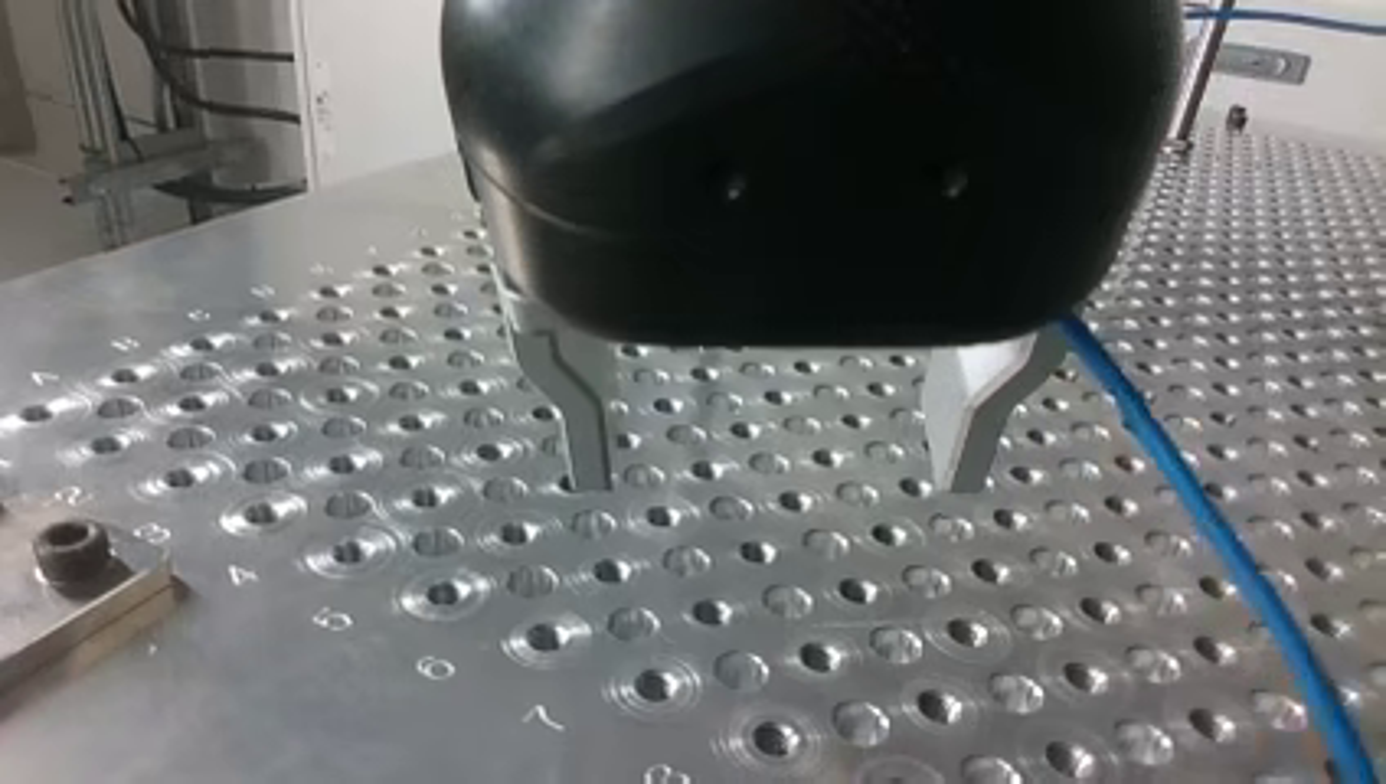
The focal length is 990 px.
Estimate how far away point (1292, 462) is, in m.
0.240
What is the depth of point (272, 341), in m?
0.239
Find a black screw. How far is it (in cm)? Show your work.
Position in the image: (70, 543)
Edge pixels: (67, 520), (77, 582)
Apparent size = √((77 - 67)² + (582 - 520)²) = 63 px
Actual size ≈ 1.0 cm
Distance from the camera = focal length × actual size / apparent size = 990 × 1.0 / 63 = 15.7 cm
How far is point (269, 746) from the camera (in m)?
0.136
